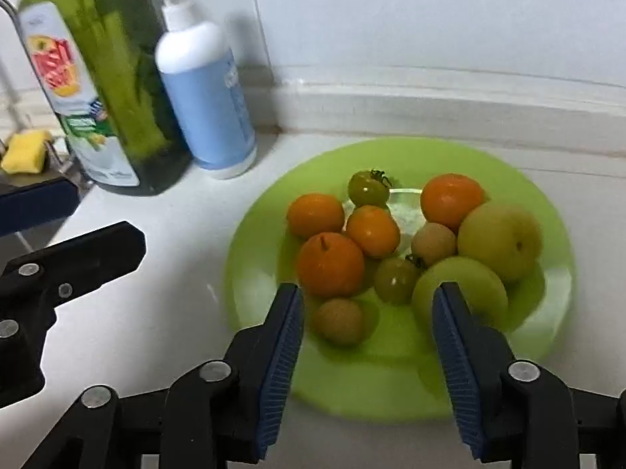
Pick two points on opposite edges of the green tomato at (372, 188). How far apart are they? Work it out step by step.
Actual size ~ 3.0 cm
Edge pixels: (348, 188), (390, 188)
Size in pixels = 390 - 348 = 42 px
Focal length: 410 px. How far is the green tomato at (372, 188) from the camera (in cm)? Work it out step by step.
Distance = focal length * actual size / size in pixels = 410 * 3.0 / 42 = 29.3 cm
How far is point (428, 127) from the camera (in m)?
0.36
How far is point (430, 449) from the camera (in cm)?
17.6
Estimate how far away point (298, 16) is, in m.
0.33
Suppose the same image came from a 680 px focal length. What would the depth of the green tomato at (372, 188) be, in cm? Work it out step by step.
Distance = focal length * actual size / size in pixels = 680 * 3.0 / 42 = 48.6 cm
